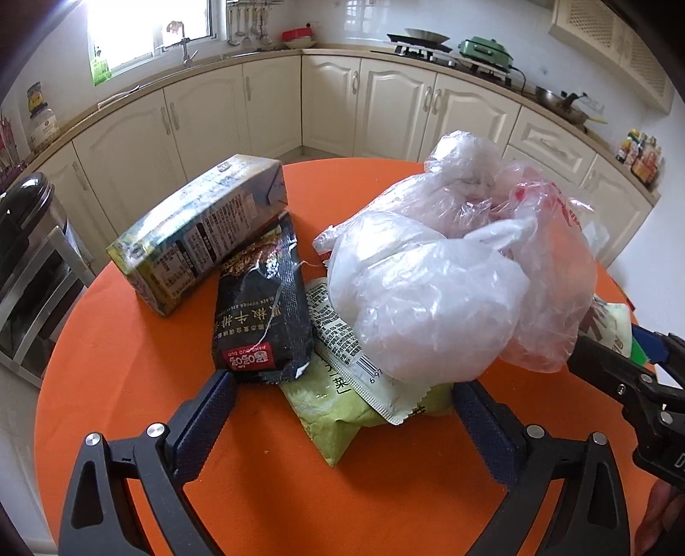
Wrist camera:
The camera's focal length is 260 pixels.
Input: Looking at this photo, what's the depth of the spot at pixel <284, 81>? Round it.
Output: 45 in
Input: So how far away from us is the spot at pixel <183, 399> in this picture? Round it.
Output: 5 in
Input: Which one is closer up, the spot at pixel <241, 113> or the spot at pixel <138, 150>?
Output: the spot at pixel <138, 150>
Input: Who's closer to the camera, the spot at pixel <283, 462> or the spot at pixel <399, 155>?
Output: the spot at pixel <283, 462>
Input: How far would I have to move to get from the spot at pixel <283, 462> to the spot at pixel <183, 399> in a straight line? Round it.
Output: 3 in
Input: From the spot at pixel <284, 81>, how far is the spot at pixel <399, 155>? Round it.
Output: 32 in
